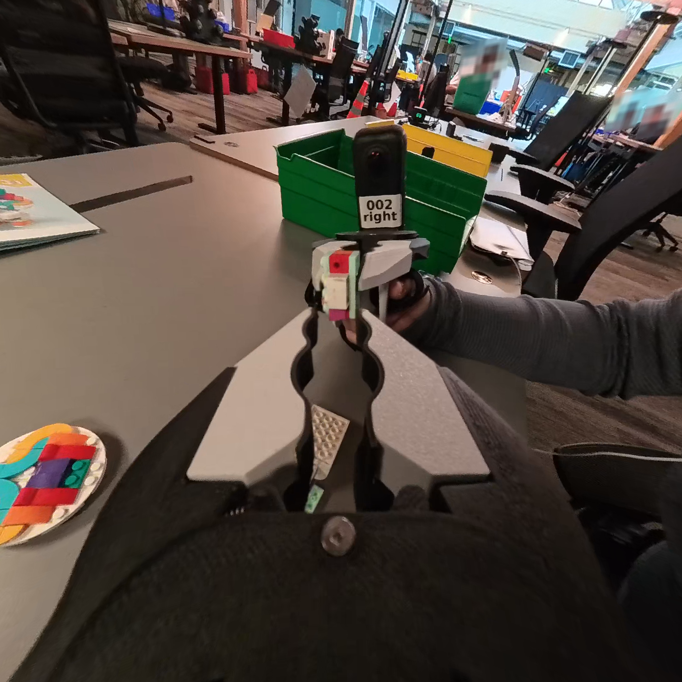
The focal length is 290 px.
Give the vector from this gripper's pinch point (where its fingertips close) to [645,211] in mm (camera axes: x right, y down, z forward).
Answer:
(734, -296, 537)

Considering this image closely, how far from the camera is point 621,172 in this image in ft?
11.109

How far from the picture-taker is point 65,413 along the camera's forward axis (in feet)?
0.655

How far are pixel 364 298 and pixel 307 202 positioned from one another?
262mm

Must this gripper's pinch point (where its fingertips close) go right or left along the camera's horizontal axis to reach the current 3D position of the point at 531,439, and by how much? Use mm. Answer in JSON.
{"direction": "right", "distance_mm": 742}

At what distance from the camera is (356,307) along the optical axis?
0.152 m

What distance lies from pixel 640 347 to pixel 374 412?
1.140 ft

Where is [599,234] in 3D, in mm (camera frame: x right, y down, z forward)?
(734, -301, 812)

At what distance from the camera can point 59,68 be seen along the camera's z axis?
1.337 meters

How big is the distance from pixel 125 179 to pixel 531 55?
17.106 feet

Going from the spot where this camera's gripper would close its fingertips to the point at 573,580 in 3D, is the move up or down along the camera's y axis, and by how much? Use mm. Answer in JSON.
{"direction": "down", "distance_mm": 56}

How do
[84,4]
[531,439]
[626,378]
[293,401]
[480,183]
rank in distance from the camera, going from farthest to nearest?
[84,4] > [531,439] > [480,183] > [626,378] > [293,401]

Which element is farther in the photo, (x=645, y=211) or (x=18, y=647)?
(x=645, y=211)

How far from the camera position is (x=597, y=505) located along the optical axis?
0.337 m

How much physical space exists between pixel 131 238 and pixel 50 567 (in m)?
0.335

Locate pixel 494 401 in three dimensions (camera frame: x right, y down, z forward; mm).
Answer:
(153, 61, 285)

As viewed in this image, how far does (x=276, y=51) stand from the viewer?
342.0 centimetres

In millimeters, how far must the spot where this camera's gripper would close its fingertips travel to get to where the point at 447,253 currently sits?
289

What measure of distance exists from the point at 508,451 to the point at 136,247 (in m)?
0.419

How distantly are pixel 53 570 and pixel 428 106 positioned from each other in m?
4.684

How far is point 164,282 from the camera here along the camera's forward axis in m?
0.311

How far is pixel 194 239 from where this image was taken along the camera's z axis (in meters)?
0.380

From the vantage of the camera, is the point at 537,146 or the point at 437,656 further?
the point at 537,146

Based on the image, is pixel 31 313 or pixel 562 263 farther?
pixel 562 263

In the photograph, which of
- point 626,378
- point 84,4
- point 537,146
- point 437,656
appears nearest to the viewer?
point 437,656

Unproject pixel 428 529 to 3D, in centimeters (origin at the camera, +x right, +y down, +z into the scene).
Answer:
(1.6, 3.4, 5.1)

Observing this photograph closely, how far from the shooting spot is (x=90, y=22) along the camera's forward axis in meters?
1.331
